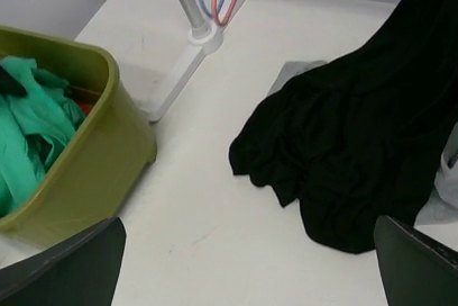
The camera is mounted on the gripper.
Is the black garment seen at column 348, row 142 on the right-hand or left-hand side of the green bin seen at column 89, row 181 in this picture?
Answer:
Right.
gripper goes 110 mm forward, fingertips short of the green bin seen at column 89, row 181? Reply YES or NO.
Answer:
YES.
